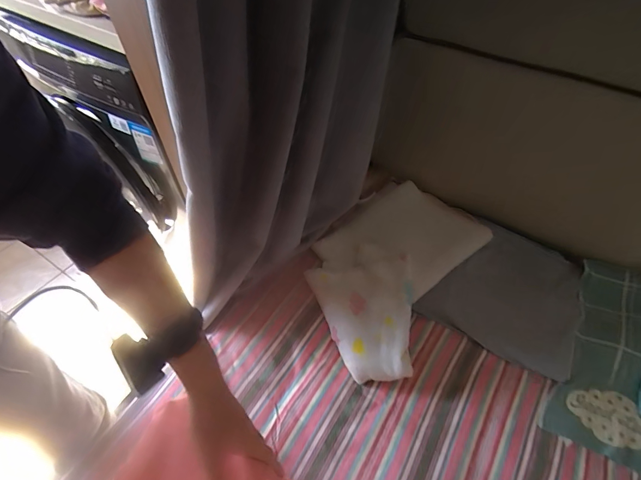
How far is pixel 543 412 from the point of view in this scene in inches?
25.13

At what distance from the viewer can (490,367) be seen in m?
0.692

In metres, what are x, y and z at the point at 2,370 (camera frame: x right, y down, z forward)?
(-0.453, 0.187, 0.500)

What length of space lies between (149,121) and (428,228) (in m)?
0.657

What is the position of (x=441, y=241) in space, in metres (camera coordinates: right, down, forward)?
(0.276, 0.003, 0.801)

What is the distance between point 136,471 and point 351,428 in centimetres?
34.7

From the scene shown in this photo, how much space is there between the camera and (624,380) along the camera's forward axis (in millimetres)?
649

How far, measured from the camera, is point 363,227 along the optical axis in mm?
850

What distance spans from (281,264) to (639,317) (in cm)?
72.3

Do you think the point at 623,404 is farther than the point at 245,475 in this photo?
Yes

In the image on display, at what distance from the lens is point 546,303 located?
0.735 m

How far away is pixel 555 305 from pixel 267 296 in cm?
60.2

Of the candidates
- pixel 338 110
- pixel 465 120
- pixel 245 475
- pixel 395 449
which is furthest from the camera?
pixel 338 110

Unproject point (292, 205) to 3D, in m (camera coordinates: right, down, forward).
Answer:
(-0.055, -0.068, 0.690)

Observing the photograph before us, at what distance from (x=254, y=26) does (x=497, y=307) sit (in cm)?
68.4

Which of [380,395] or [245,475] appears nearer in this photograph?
[245,475]

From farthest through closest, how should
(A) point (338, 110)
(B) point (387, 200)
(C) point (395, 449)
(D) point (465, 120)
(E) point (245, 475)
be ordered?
(B) point (387, 200) → (A) point (338, 110) → (D) point (465, 120) → (C) point (395, 449) → (E) point (245, 475)

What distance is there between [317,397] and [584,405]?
487 mm

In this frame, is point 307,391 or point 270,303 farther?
point 270,303

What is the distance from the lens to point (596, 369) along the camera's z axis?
0.663 metres

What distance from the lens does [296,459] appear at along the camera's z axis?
1.918 ft

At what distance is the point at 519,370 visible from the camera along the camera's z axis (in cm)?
68.8

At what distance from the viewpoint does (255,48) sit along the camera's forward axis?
1.480ft
